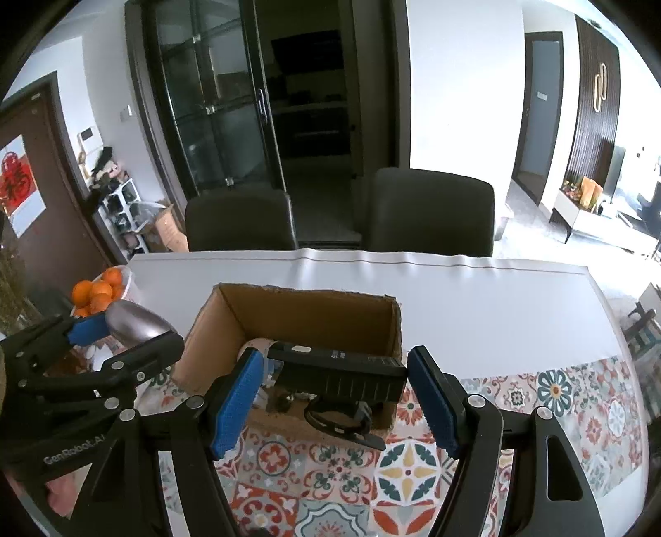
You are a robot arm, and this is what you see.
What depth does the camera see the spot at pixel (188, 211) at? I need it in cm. 65.8
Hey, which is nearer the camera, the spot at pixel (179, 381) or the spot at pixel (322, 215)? spot at pixel (179, 381)
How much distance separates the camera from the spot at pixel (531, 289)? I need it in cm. 44.3
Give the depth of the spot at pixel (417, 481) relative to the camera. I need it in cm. 24.7
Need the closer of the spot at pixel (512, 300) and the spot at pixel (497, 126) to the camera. spot at pixel (512, 300)
